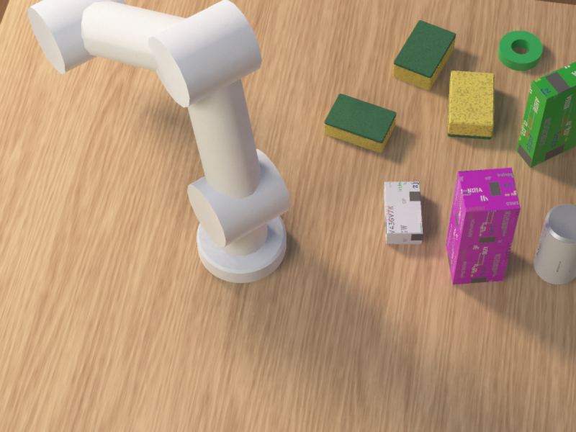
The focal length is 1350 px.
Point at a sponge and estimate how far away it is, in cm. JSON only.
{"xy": [424, 55], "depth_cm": 217.2}
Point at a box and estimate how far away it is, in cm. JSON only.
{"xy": [482, 225], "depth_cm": 185.0}
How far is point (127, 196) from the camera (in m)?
2.071
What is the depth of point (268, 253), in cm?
197.1
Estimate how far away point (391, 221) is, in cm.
200.5
